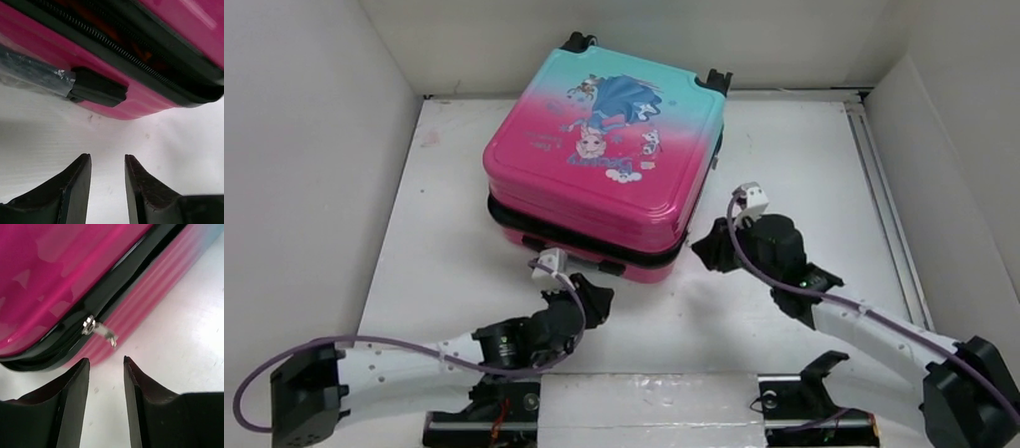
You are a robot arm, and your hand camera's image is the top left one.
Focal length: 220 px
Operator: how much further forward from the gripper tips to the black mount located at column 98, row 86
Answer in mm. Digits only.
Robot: 45
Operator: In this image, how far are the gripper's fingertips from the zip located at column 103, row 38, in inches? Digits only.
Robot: 2.9
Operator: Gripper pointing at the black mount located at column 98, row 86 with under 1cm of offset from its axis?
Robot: no
